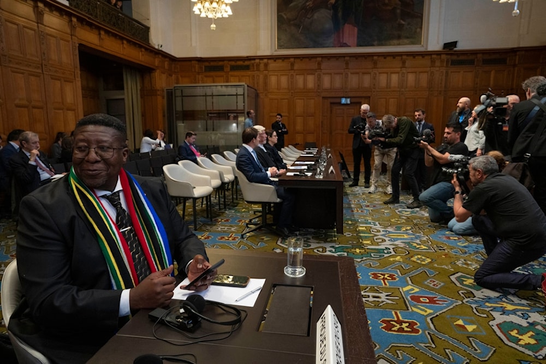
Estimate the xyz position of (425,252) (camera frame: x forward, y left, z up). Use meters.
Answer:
(3.90, -1.74, -0.81)

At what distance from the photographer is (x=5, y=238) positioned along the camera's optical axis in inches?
178

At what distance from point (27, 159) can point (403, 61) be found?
1152 centimetres

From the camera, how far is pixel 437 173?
16.4 ft

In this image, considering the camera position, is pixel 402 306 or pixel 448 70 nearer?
pixel 402 306

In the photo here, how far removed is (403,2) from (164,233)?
42.4ft

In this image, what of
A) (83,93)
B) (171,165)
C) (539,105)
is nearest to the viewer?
(539,105)

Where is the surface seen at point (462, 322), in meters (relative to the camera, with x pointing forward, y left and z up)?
(2.50, -1.39, -1.03)

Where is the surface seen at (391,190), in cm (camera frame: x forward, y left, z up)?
(720, -249, -18)

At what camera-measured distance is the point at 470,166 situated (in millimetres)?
3074

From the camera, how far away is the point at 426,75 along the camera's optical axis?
1207 centimetres

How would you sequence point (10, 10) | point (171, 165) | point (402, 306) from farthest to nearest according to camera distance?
point (10, 10) → point (171, 165) → point (402, 306)

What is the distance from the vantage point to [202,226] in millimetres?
5023

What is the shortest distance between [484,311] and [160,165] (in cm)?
595

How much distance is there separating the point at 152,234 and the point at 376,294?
212 cm

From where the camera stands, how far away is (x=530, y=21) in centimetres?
1117

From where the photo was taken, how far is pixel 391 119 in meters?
6.30

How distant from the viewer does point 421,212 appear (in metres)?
5.70

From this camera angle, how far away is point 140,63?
414 inches

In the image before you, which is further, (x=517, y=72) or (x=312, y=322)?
(x=517, y=72)

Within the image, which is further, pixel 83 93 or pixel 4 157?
pixel 83 93

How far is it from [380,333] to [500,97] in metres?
3.49

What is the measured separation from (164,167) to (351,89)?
30.7 ft
